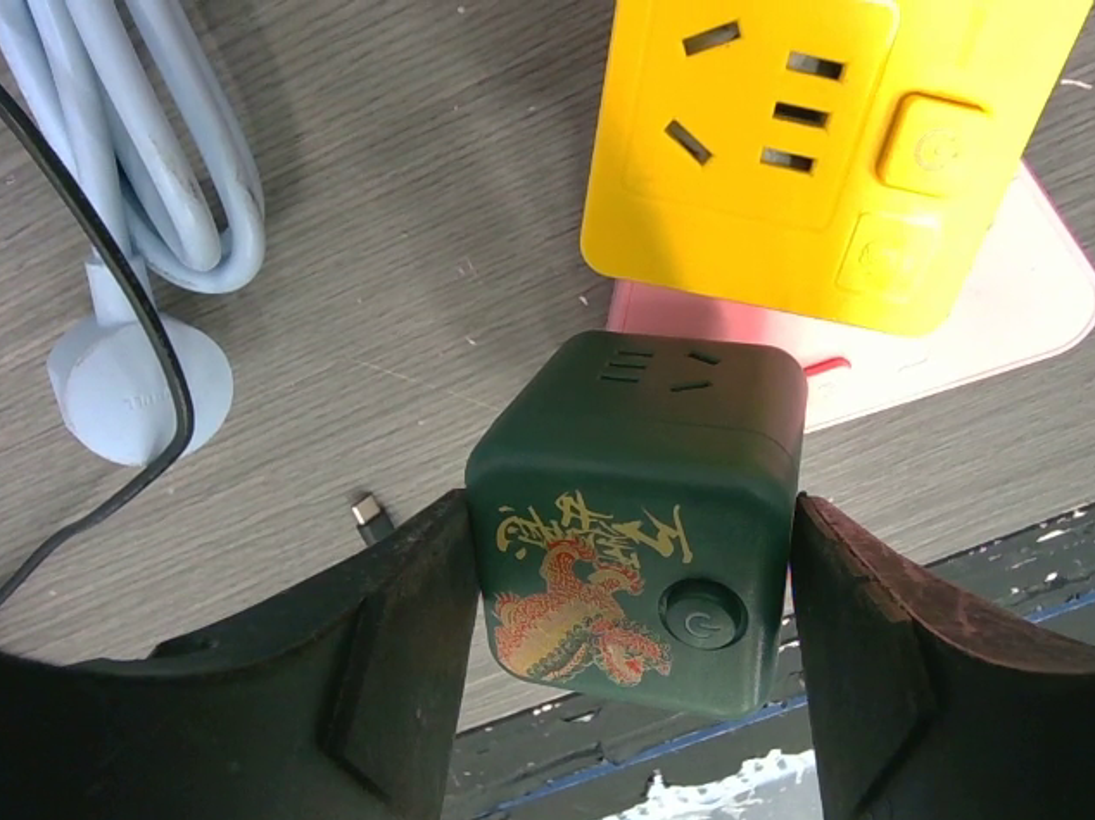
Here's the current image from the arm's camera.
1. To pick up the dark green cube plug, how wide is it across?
Roughly 5.4cm
